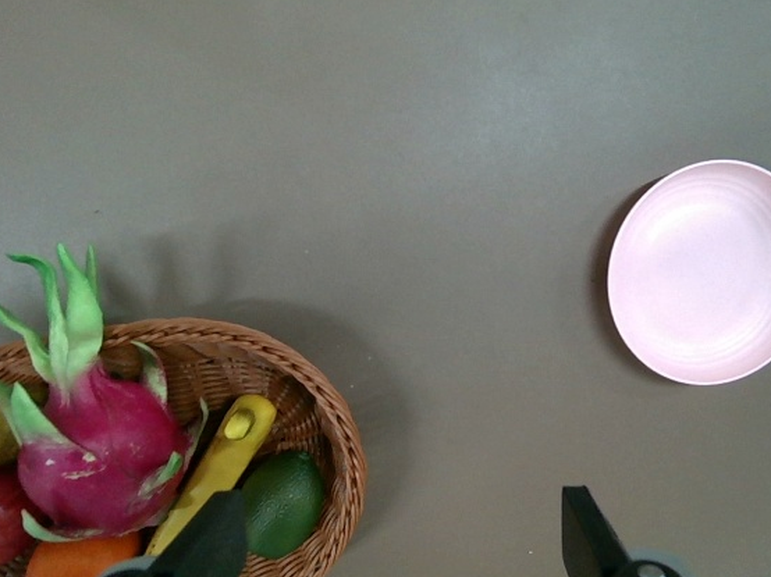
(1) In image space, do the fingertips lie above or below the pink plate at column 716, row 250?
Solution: below
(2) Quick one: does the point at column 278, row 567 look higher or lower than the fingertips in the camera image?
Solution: lower
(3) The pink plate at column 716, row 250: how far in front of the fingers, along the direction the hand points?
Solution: ~323 mm
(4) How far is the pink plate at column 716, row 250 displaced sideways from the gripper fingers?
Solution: right: 261 mm
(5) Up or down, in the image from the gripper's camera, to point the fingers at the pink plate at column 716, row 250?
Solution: up
